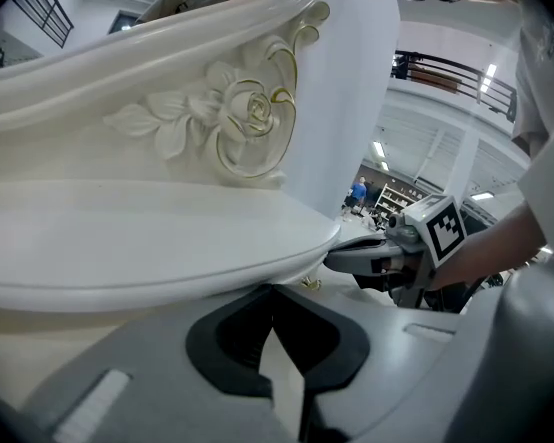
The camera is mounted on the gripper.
### Estimate the true distance between the point at (204, 218) and the point at (190, 273).
Options: 3.3 centimeters | 1.7 centimeters | 6.2 centimeters
6.2 centimeters

### how far away is the point at (206, 80) from the point at (272, 101)
Options: 18.5 centimeters | 39.1 centimeters | 82.3 centimeters | 8.8 centimeters
8.8 centimeters

### In the actual world, the point at (268, 196) is how far from the point at (297, 219)?
Options: 6.3 centimeters | 4.5 centimeters | 2.2 centimeters | 3.1 centimeters
6.3 centimeters

